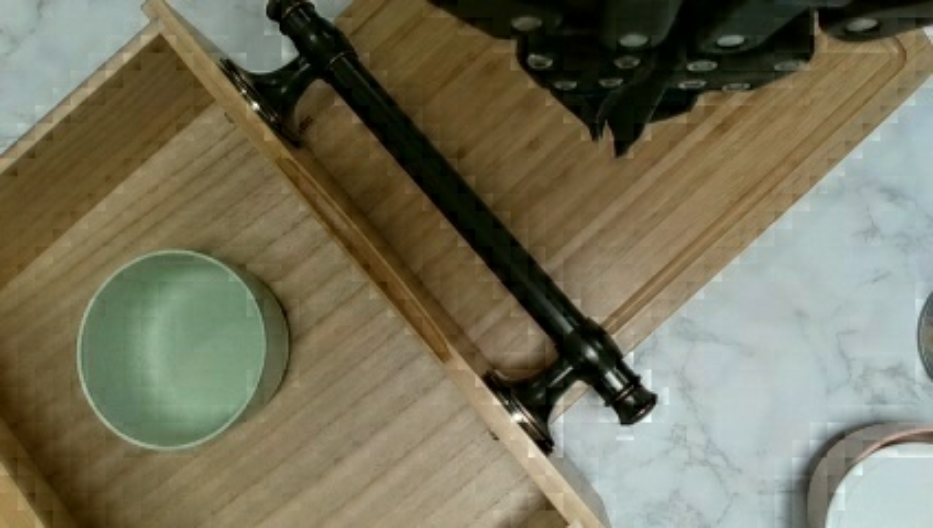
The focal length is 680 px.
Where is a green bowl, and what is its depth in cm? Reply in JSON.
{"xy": [170, 348], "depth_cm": 43.0}
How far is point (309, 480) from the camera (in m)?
0.42
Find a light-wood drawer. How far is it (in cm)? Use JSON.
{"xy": [364, 419], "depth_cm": 42.4}
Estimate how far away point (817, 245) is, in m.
0.44
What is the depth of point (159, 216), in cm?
44.2
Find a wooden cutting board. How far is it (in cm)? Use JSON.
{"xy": [681, 207], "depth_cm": 43.7}
